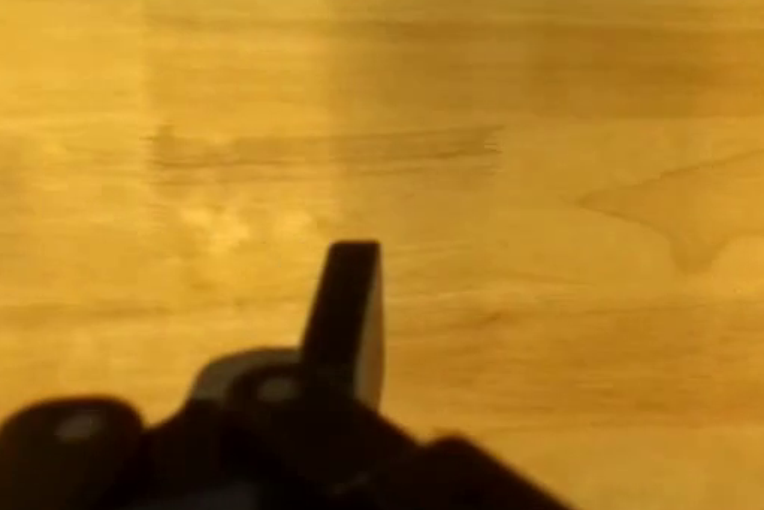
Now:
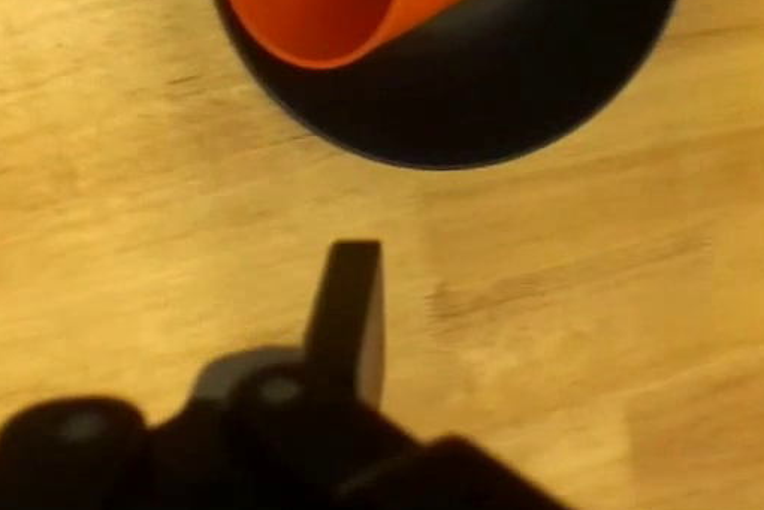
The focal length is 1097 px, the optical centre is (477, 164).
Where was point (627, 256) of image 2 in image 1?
[395, 144]
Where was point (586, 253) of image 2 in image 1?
[347, 130]
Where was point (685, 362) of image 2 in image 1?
[451, 282]
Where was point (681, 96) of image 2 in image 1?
out of view
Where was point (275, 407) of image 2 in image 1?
on the gripper
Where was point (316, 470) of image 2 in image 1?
on the gripper
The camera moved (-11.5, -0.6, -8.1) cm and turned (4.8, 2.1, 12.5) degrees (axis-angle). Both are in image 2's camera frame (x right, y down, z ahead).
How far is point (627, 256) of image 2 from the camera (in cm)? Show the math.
In image 1: (395, 144)
Lens distortion: small
Without the rotation = (395, 144) rotated by (-4.8, -2.1, -12.5) degrees = (362, 258)
Shift in x = 362 - 627 = -265 px
Pixels from centre = 362 - 477 = -115 px
Depth = (focal length * move right - pixels from centre * move ahead) / shift = (1097 * (-11.5) - (-115) * (-8.1)) / (-265) = (-12615.5 - 931.5) / (-265) = -13547 / (-265) = 51.1 cm
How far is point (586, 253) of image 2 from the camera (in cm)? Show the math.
In image 1: (347, 130)
Lens distortion: small
Without the rotation = (347, 130) rotated by (-4.8, -2.1, -12.5) degrees = (312, 255)
Shift in x = 312 - 586 = -274 px
Pixels from centre = 312 - 477 = -165 px
Depth = (focal length * move right - pixels from centre * move ahead) / shift = (1097 * (-11.5) - (-165) * (-8.1)) / (-274) = (-12615.5 - 1336.5) / (-274) = -13952 / (-274) = 50.9 cm
